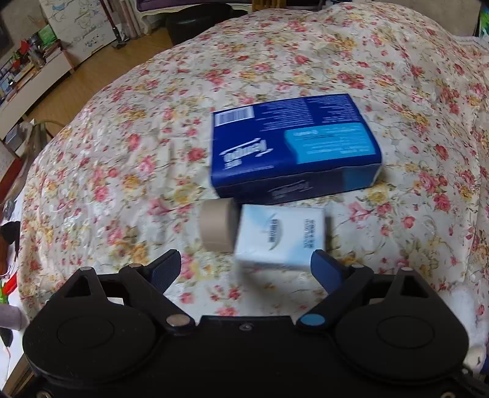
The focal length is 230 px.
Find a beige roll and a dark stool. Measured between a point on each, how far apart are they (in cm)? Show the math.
Beige roll: at (215, 228), depth: about 18.1 cm
Dark stool: at (189, 24), depth: about 85.1 cm
Offset in the image plane: about 91.8 cm
Depth offset = 85.1 - 18.1 = 67.0 cm
Distance = sqrt(offset in the image plane^2 + depth offset^2) = sqrt(91.8^2 + 67.0^2) = 113.6 cm
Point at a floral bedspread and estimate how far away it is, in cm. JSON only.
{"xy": [305, 55], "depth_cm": 33.1}
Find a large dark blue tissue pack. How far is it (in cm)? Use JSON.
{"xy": [293, 143], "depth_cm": 18.5}
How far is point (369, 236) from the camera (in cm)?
19.1
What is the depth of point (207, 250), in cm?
19.6
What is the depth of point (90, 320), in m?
0.051
